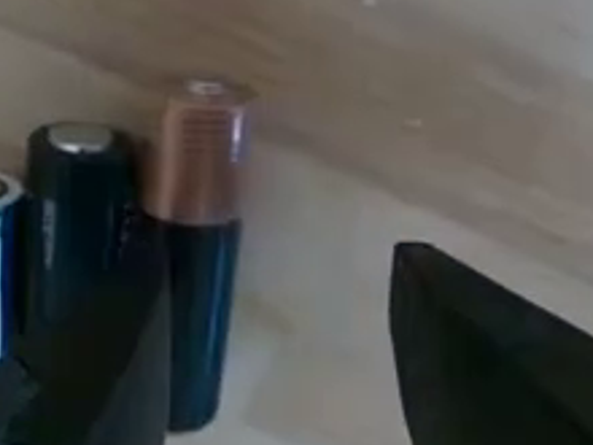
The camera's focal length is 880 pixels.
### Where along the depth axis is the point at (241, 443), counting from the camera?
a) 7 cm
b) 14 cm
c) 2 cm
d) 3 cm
b) 14 cm

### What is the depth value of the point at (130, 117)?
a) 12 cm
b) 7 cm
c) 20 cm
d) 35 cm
a) 12 cm

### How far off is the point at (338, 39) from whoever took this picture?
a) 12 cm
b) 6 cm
a) 12 cm

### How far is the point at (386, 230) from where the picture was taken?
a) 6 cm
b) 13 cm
b) 13 cm

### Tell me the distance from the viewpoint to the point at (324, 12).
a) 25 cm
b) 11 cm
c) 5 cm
b) 11 cm

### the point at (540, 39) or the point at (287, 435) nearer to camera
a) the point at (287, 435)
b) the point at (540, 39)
b) the point at (540, 39)

